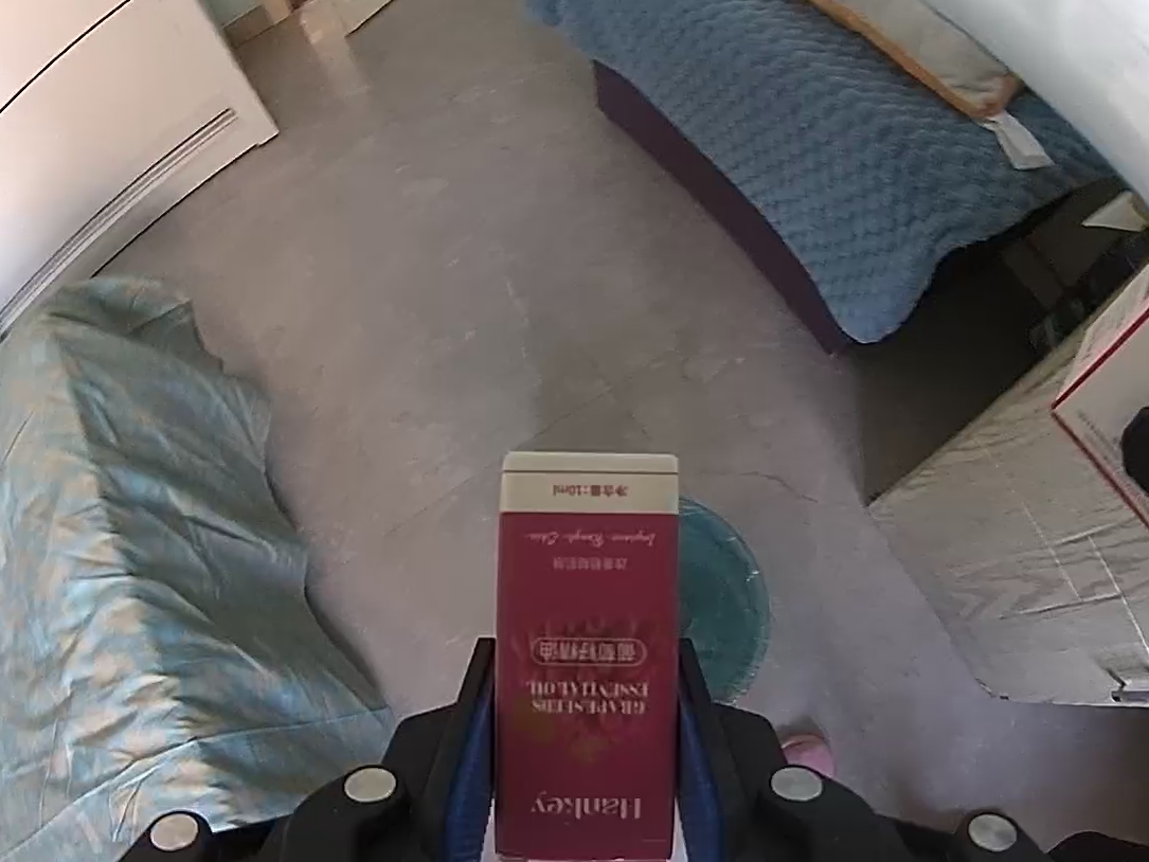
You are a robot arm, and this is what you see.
Edge to edge, the red box at column 584, row 674 spans 2.7 cm.
The red box at column 584, row 674 sits 9.5 cm from the camera.
